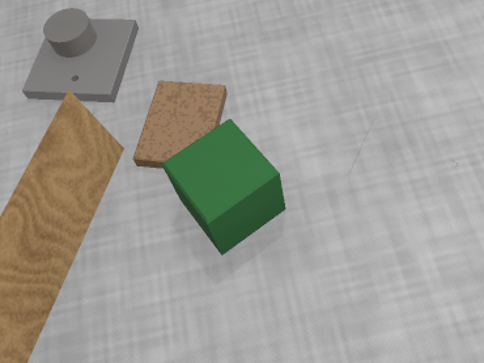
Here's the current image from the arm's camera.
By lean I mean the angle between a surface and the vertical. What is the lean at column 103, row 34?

89°

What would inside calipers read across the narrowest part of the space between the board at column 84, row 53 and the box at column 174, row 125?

29 mm

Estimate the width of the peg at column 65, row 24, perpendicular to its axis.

30 mm

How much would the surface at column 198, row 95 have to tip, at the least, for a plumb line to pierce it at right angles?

0°

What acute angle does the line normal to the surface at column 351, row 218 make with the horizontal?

90°

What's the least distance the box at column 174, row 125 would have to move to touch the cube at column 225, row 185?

5 mm

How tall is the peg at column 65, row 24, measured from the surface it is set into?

15 mm

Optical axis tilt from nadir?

30°

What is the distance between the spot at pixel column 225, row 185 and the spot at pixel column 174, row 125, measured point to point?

79 mm

